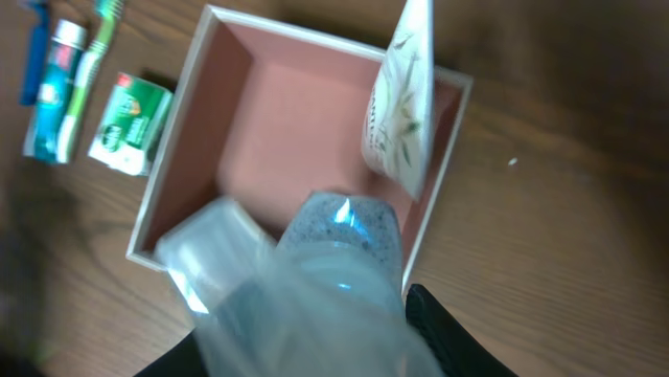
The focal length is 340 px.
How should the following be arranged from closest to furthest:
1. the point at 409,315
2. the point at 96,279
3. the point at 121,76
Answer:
the point at 409,315
the point at 121,76
the point at 96,279

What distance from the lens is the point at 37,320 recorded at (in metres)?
0.354

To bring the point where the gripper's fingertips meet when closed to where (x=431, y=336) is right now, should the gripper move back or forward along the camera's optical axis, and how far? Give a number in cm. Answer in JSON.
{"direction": "back", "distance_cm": 2.3}

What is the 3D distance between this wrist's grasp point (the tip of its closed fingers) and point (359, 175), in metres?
0.225

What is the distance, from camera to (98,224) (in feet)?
1.138

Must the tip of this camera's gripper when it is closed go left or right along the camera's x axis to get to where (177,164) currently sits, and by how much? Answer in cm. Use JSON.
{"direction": "left", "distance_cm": 11.9}

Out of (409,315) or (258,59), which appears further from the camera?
(258,59)

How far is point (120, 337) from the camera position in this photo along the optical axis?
13.44 inches

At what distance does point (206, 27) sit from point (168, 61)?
0.127 meters

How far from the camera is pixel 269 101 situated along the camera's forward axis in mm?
327

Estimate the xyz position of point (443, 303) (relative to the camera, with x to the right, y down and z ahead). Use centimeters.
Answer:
(10.0, 10.4, 30.2)

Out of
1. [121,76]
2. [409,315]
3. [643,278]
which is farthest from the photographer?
[121,76]

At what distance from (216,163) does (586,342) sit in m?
0.366

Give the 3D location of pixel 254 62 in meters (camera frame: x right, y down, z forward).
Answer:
(-0.074, -0.121, 0.328)

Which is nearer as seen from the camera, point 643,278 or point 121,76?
point 643,278

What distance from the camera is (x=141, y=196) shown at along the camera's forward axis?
0.341 meters

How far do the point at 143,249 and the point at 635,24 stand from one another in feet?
1.453

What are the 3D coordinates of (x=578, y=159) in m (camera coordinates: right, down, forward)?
(0.214, -0.024, 0.290)

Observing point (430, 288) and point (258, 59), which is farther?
point (258, 59)

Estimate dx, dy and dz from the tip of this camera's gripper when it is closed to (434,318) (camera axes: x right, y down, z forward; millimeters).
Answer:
(23, -6, -20)

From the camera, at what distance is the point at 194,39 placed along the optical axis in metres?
0.338

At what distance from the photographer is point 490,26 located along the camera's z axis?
0.992 feet

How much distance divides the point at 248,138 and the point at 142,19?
171 millimetres

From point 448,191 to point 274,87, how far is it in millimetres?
190

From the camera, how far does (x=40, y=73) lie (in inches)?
14.08

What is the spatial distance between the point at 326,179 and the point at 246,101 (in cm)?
11.0

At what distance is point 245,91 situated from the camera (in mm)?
329
